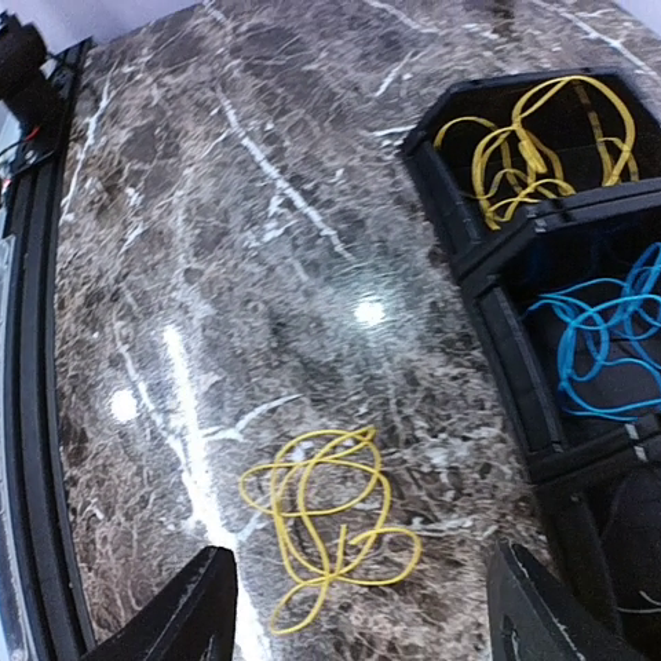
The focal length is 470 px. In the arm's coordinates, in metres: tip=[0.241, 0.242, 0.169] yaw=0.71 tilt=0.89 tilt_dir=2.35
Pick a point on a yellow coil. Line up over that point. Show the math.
Yellow coil: pixel (288, 475)
Spot straight below the gripper: (386, 553)
Error right in the picture ≈ -0.057 m
Error up in the picture ≈ 0.045 m
Picture right, in the arm's axes = (cos(yaw), sin(yaw)) = (cos(0.71), sin(0.71)) = (0.758, 0.652)
Picture up, in the arm's axes = (-sin(yaw), cos(yaw)) = (-0.652, 0.758)
Move = error right · picture right + error up · picture up = -0.057 · (0.758, 0.652) + 0.045 · (-0.652, 0.758) = (-0.073, -0.003) m
New position = tip + move = (0.241, 0.242) + (-0.073, -0.003) = (0.168, 0.239) m
Length of the move = √((-0.073)² + (-0.003)²) = 0.073 m
Lined up already (within 0.02 m)? 0.073 ≥ 0.02, so no
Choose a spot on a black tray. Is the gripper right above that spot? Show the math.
Black tray: pixel (561, 124)
Spot straight below the gripper: (386, 553)
Error right in the picture ≈ 0.143 m
Error up in the picture ≈ 0.286 m
Picture right, in the arm's axes = (cos(yaw), sin(yaw)) = (cos(0.71), sin(0.71)) = (0.758, 0.652)
Picture up, in the arm's axes = (-sin(yaw), cos(yaw)) = (-0.652, 0.758)
Move = error right · picture right + error up · picture up = 0.143 · (0.758, 0.652) + 0.286 · (-0.652, 0.758) = (-0.078, 0.310) m
New position = tip + move = (0.241, 0.242) + (-0.078, 0.310) = (0.163, 0.552) m
Length of the move = √((-0.078)² + 0.310²) = 0.320 m
Lined up (within 0.02 m)? 0.320 ≥ 0.02, so no
